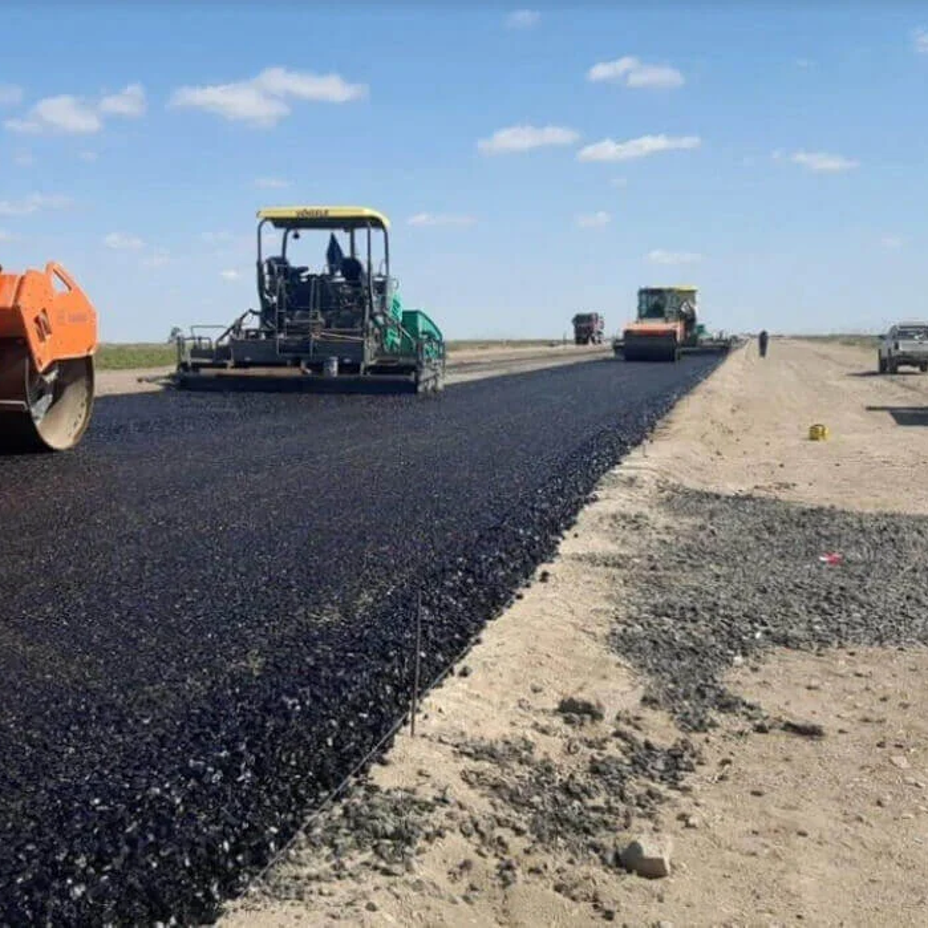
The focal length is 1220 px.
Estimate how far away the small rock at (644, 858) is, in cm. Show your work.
Edges: (618, 858), (670, 858)
Real size ≈ 13.8 cm
Size in pixels = 670 - 618 = 52 px
Distance from the camera = focal length * real size / size in pixels = 1220 * 13.8 / 52 = 323.8 cm
